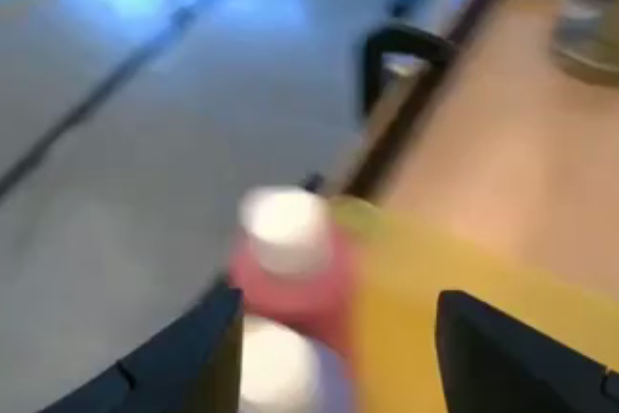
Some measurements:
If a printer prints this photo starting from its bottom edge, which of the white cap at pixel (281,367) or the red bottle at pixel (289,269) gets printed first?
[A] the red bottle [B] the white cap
B
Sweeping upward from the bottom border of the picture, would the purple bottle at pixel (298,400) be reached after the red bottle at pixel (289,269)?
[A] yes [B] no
B
